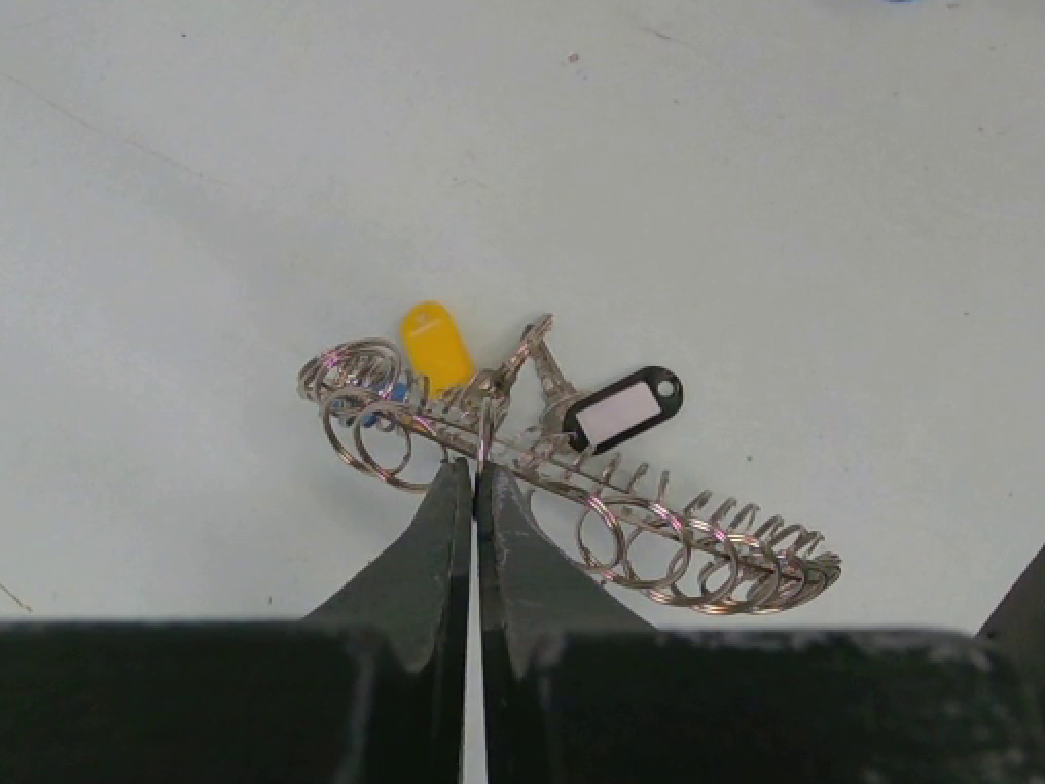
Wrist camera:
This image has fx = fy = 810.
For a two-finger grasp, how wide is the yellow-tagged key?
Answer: 0.021 m
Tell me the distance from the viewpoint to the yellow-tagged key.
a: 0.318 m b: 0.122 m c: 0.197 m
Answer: a
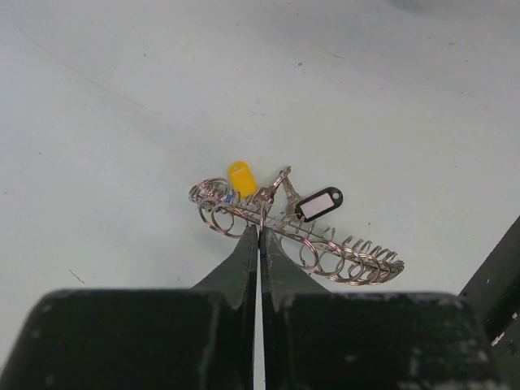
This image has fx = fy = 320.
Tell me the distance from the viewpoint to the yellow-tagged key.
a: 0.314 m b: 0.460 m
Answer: a
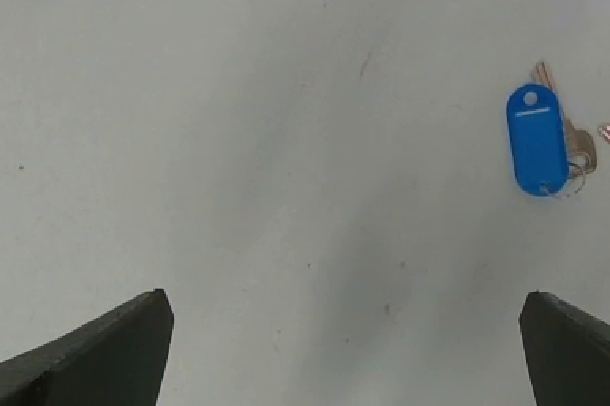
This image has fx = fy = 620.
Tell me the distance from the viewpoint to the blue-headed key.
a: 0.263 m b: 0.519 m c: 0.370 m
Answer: a
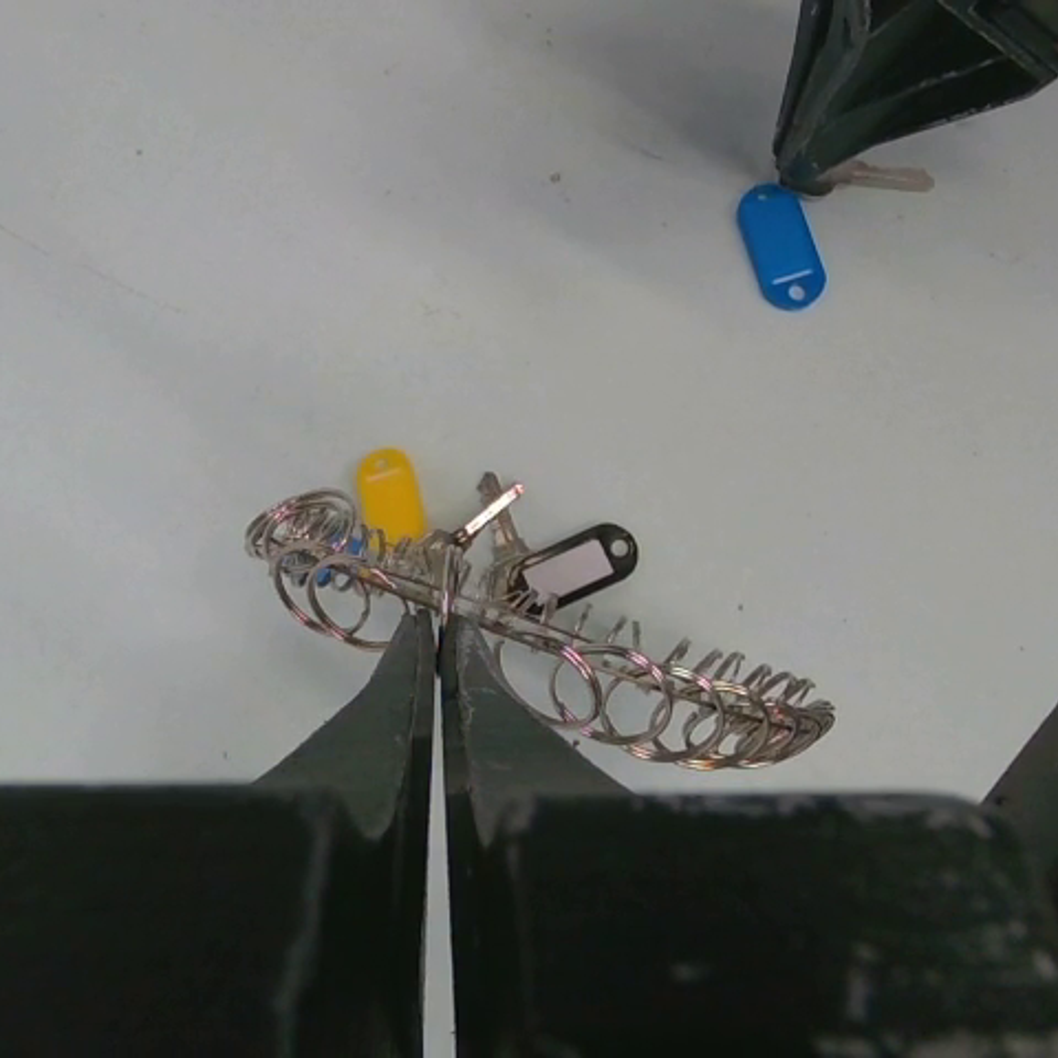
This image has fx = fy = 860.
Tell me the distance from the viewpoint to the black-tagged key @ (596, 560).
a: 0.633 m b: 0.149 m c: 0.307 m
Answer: c
